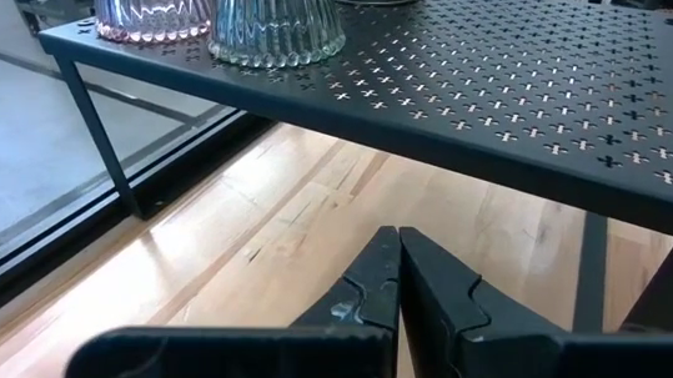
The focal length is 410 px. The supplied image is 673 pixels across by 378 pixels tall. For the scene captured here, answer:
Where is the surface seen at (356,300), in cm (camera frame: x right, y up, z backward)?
(0.3, -1.8, -6.7)

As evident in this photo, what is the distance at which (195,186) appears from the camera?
336 millimetres

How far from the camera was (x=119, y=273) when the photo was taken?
267 millimetres

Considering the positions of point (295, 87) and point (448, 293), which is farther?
point (295, 87)

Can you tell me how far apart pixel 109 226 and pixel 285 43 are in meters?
0.204

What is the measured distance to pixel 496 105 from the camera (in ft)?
0.485

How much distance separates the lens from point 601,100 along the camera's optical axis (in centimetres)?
14.9

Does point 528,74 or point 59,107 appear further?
point 59,107

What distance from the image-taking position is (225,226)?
29.9 cm

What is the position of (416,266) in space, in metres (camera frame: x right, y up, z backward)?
(0.016, -0.016, -0.081)

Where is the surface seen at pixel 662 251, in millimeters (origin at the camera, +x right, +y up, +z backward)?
(224, -43, -263)

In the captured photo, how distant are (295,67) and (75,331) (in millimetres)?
194

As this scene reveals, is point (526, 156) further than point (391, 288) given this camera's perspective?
Yes

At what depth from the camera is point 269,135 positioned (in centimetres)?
39.4

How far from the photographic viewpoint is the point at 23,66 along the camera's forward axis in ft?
8.434

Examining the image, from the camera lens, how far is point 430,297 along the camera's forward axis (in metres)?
0.071

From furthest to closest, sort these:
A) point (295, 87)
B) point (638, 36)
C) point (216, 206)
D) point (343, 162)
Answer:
point (343, 162) > point (216, 206) > point (638, 36) > point (295, 87)

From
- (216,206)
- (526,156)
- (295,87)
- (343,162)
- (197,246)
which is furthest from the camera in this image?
(343,162)

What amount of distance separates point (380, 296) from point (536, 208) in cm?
27.5

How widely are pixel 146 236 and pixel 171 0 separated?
6.45 inches

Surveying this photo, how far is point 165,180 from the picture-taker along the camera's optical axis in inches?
12.69

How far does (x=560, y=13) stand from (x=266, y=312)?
0.833ft

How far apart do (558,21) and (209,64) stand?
19.5cm
